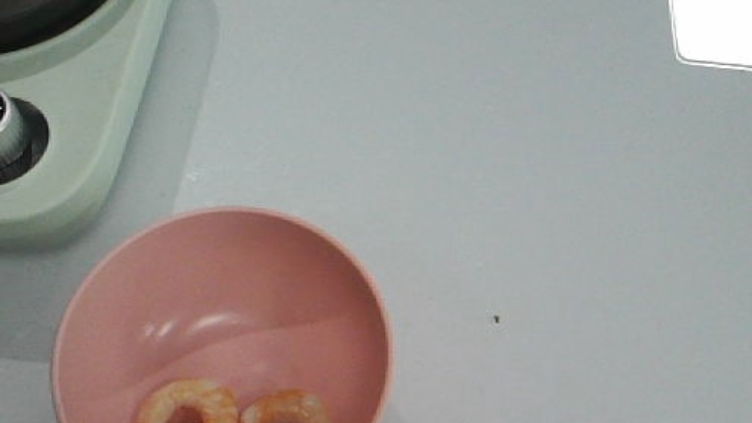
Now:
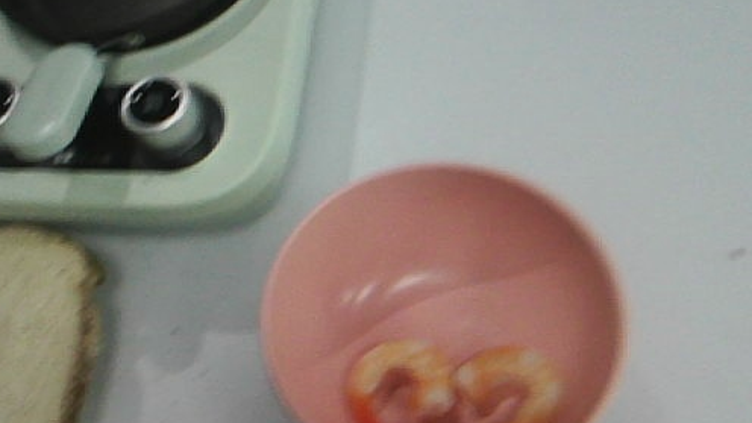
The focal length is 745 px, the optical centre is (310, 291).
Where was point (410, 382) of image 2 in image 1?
[198, 420]
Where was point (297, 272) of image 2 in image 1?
[100, 300]
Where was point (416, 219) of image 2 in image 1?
[223, 264]
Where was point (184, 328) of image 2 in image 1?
out of view
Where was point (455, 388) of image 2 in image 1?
out of view
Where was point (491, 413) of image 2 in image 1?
out of view
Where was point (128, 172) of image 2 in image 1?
out of view
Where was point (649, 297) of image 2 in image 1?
[421, 359]
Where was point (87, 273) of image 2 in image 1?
out of view
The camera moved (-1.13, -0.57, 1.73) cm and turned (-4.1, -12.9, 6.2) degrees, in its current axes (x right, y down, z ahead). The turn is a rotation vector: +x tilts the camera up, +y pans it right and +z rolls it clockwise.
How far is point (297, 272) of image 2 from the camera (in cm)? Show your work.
Match in image 1: (100, 300)
Lens distortion: small
Corrected for the turn = (100, 300) rotated by (4.1, 12.9, -6.2) degrees = (272, 260)
Shift in x = 272 - 297 = -25 px
Pixels from centre = 272 - 310 = -38 px
Depth = (focal length × move right - pixels from centre × move ahead) / shift = (745 × (-1.13) - (-38) × 1.73) / (-25) = (-841.85 - (-65.74)) / (-25) = -776.11 / (-25) = 31.0 cm
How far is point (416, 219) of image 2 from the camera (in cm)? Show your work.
Match in image 1: (223, 264)
Lens distortion: small
Corrected for the turn = (223, 264) rotated by (4.1, 12.9, -6.2) degrees = (386, 211)
Shift in x = 386 - 416 = -30 px
Pixels from centre = 386 - 310 = 76 px
Depth = (focal length × move right - pixels from centre × move ahead) / shift = (745 × (-1.13) - 76 × 1.73) / (-30) = (-841.85 - 131.48) / (-30) = -973.33 / (-30) = 32.4 cm
